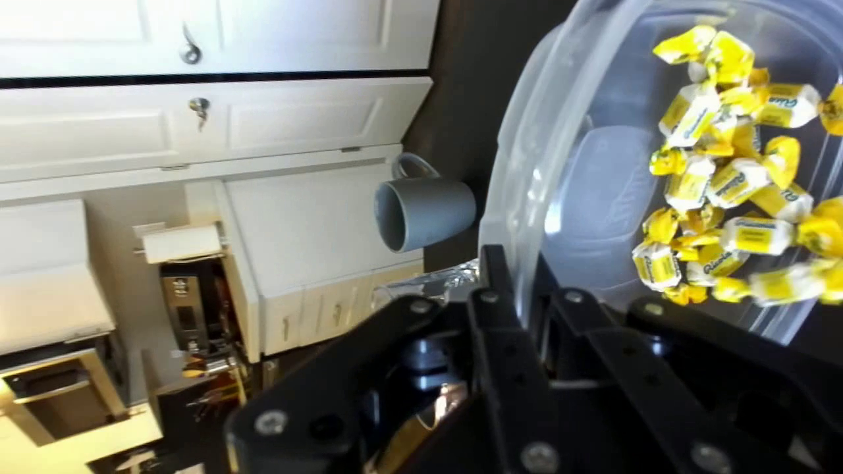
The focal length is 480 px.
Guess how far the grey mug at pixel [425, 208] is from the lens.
I'd say 56.9 cm.
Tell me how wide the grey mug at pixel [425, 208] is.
11.3 cm or so.
